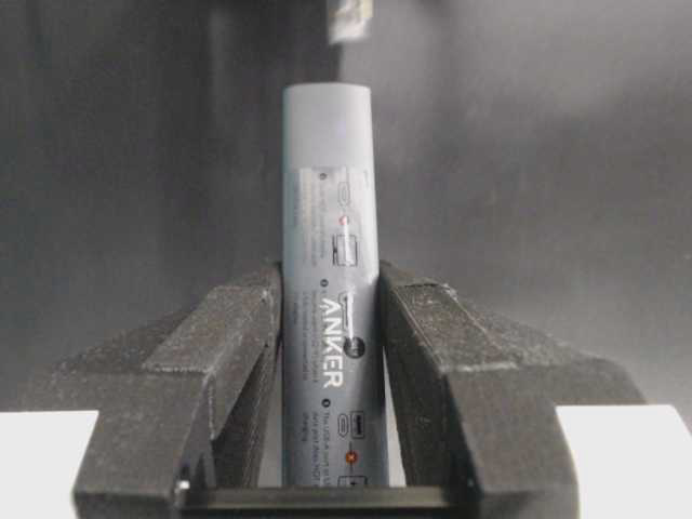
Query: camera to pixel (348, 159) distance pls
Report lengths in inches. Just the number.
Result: 6.0
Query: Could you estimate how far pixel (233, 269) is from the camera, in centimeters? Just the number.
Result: 26.4
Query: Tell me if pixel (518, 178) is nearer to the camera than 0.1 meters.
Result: No.
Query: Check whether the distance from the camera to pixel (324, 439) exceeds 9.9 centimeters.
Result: Yes.
